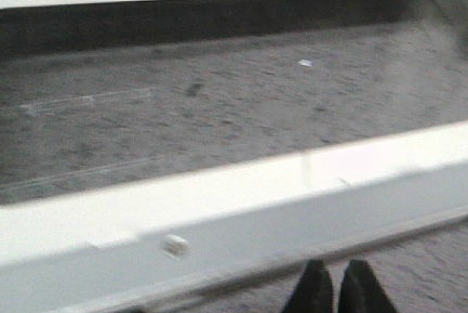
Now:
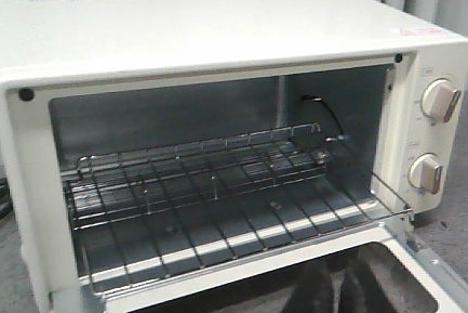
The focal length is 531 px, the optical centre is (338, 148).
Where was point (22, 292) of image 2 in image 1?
out of view
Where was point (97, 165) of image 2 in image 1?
out of view
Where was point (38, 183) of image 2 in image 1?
out of view
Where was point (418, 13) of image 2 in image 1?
out of view
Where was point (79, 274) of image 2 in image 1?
out of view
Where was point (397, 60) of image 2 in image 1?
out of view
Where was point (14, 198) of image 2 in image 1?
out of view
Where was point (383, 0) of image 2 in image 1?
out of view
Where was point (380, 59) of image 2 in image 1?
out of view
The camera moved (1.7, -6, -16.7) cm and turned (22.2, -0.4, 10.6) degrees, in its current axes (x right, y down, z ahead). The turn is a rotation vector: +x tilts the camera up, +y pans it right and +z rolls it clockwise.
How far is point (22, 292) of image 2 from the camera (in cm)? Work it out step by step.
In image 1: out of view, so can't triangulate
Depth ≈ 42.0 cm
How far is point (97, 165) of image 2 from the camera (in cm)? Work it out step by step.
In image 1: out of view, so can't triangulate
Depth ≈ 53.3 cm
